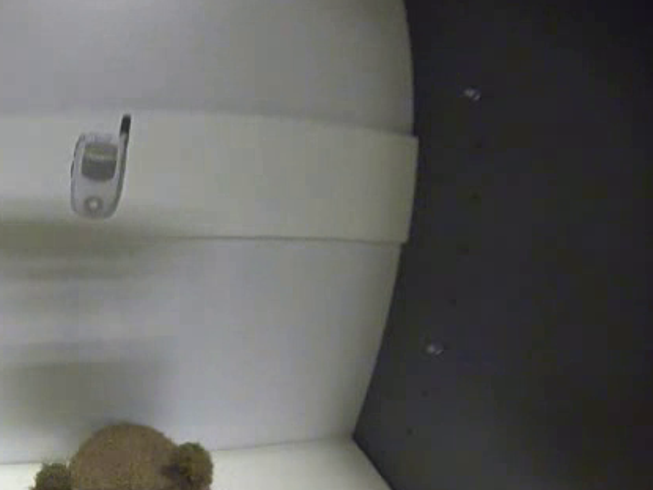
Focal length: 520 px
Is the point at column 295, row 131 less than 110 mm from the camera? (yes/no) No
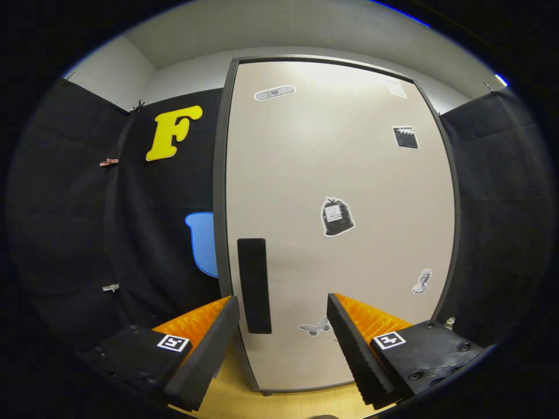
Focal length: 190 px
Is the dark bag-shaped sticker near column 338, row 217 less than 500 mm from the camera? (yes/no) Yes
